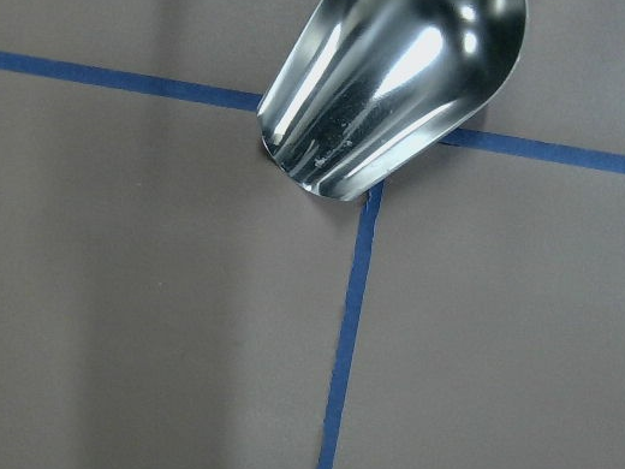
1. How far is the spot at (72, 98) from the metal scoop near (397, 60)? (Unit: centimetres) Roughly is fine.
Best guess: 18 centimetres.
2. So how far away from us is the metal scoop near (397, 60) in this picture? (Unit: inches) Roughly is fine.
12 inches or so.
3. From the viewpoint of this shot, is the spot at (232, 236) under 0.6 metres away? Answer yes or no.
yes
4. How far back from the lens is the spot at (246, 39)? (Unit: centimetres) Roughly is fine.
About 31 centimetres.
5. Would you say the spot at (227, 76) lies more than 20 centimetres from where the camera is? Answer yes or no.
yes
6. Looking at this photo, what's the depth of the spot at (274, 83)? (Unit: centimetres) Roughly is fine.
Approximately 30 centimetres.
